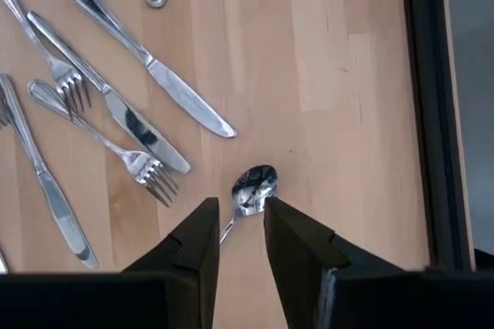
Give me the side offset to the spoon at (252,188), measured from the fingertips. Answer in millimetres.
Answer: 24 mm to the right
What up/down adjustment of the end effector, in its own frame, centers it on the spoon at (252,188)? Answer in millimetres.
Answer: 57 mm down
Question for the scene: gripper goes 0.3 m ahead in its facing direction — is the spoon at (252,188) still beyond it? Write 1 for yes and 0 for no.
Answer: 0
